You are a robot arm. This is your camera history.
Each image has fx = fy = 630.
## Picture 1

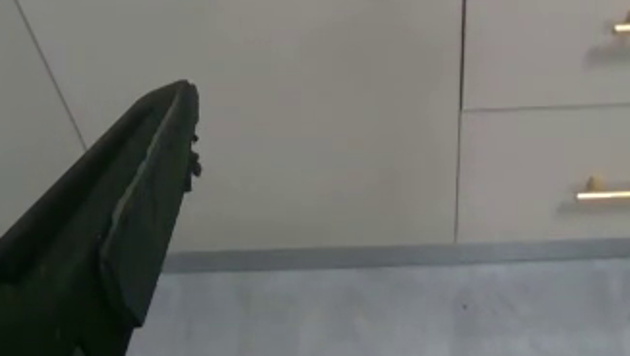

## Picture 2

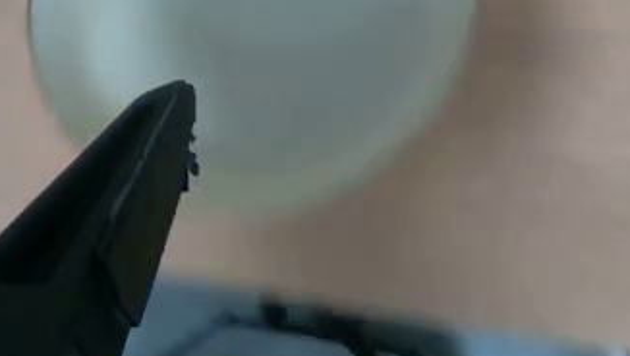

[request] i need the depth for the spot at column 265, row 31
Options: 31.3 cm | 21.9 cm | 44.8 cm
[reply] 21.9 cm
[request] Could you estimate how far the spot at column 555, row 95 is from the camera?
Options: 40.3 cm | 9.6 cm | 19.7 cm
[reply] 19.7 cm
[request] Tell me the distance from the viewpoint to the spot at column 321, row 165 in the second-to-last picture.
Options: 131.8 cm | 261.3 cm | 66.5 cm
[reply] 66.5 cm
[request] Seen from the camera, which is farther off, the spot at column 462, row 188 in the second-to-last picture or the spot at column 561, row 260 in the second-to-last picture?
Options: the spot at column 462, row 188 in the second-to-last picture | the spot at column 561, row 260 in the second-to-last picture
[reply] the spot at column 561, row 260 in the second-to-last picture
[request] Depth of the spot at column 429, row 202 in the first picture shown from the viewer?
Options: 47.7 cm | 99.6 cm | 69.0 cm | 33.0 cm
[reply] 69.0 cm
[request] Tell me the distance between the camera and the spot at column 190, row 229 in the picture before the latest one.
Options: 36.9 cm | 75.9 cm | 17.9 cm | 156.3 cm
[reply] 75.9 cm
